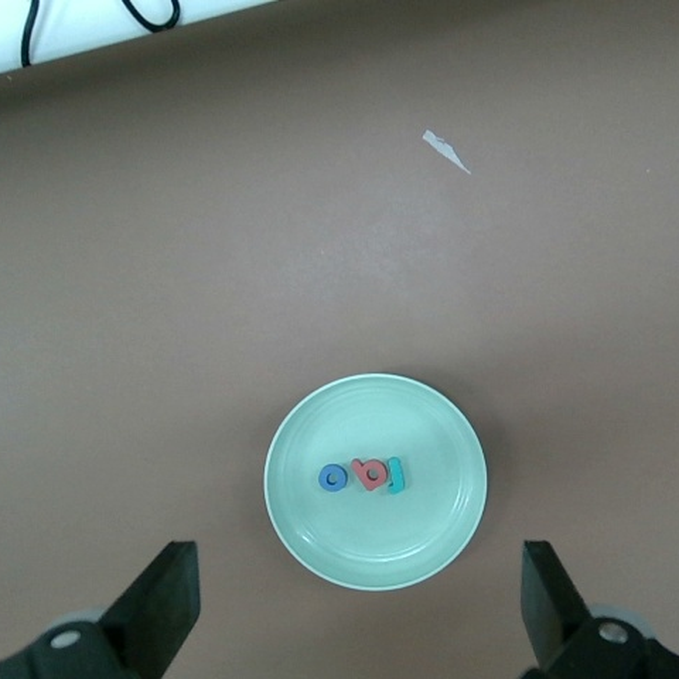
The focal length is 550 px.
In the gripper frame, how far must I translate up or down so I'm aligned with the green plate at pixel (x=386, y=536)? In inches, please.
Down by 5.8 inches.

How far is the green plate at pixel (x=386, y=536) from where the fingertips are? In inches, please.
14.5 inches.

